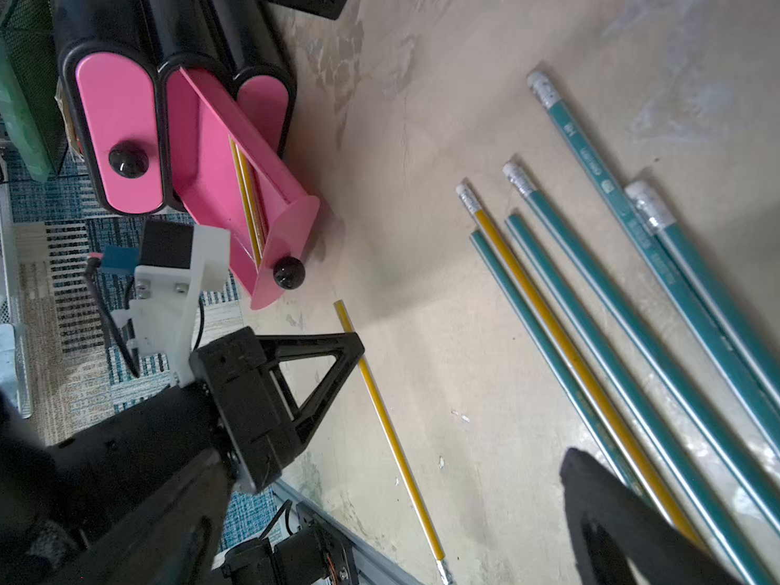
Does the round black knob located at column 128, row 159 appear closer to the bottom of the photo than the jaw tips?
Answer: No.
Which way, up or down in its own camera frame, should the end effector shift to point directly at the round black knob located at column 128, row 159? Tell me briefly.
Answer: Up in the wrist-cam view.
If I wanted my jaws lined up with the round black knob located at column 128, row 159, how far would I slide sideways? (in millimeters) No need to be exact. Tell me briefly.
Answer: I'd say 245mm to the left.
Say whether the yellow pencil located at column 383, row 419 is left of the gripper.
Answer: yes
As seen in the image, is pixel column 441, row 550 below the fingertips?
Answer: Yes.
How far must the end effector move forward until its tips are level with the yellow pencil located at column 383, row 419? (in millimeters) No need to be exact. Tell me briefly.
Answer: The yellow pencil located at column 383, row 419: 169mm.
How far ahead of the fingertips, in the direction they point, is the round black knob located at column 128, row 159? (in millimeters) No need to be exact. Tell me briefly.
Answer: Approximately 269mm.
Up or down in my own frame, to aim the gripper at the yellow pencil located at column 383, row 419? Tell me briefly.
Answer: Go down.
